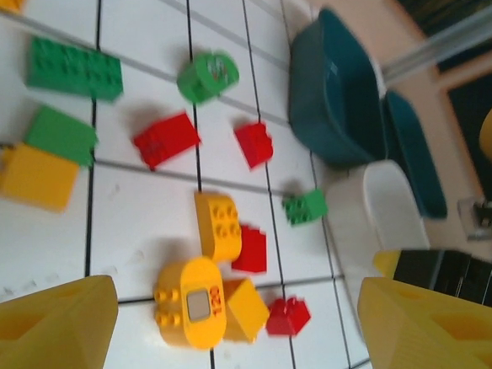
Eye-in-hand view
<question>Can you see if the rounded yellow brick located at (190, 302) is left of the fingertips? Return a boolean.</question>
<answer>True</answer>
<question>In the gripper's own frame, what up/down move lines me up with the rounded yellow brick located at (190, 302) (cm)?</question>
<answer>It's 11.1 cm down.</answer>
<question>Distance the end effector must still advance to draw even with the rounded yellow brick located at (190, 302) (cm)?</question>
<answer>9.7 cm from the fingertips.</answer>
